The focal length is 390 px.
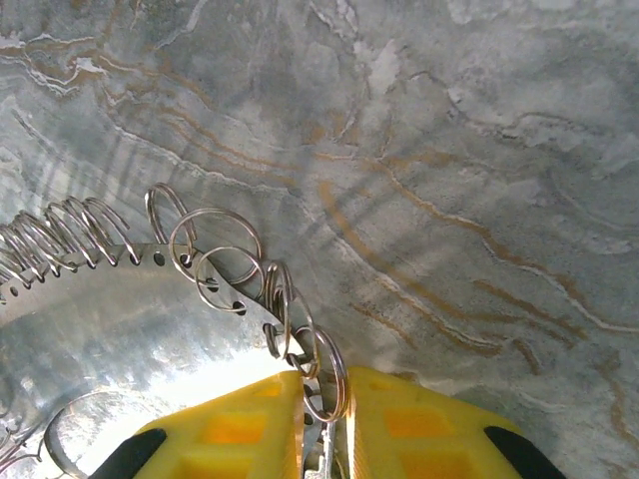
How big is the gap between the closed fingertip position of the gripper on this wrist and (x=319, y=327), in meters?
0.014

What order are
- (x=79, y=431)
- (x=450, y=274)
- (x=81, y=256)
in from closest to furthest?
1. (x=450, y=274)
2. (x=81, y=256)
3. (x=79, y=431)

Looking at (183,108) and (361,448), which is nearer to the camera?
(361,448)

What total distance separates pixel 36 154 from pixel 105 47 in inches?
1.87

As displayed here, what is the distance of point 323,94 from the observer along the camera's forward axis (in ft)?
0.275

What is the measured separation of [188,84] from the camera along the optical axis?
9.7 centimetres

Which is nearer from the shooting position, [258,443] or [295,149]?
[258,443]

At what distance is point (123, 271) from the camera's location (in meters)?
0.121

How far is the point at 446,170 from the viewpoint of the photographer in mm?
78

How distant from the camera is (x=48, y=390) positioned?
0.156m

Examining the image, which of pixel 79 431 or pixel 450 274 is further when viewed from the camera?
pixel 79 431

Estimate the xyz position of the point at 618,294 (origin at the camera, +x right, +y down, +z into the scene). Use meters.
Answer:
(0.055, 0.010, 0.071)

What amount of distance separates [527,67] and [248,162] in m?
0.062

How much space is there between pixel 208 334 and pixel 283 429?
0.056 m

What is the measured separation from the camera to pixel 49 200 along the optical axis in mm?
129

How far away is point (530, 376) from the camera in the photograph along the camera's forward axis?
0.081 meters

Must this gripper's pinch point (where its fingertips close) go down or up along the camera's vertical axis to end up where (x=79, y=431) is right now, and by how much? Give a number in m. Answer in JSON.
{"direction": "down", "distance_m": 0.043}

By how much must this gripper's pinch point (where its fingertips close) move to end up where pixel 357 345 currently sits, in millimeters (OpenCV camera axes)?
(8, -10, 2)

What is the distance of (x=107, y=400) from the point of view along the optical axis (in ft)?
0.471

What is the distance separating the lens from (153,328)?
0.123m

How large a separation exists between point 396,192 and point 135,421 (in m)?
0.127

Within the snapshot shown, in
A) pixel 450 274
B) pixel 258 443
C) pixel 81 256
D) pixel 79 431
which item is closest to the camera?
pixel 258 443

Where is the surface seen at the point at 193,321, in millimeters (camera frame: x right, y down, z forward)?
(-38, 24, 115)

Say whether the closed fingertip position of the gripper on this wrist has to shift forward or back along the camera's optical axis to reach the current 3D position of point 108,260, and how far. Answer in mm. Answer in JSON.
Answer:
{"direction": "forward", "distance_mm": 28}

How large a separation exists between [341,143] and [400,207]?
0.019 meters

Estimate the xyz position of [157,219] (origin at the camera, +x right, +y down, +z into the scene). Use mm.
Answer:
(-47, -6, 111)
